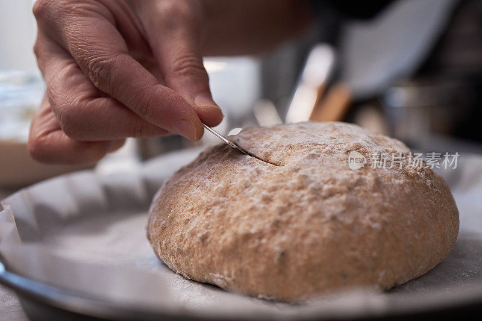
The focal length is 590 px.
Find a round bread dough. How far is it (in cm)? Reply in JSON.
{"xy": [301, 214], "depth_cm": 32.3}
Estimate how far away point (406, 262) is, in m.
0.327
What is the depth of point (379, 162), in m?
0.356
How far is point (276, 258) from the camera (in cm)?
31.5
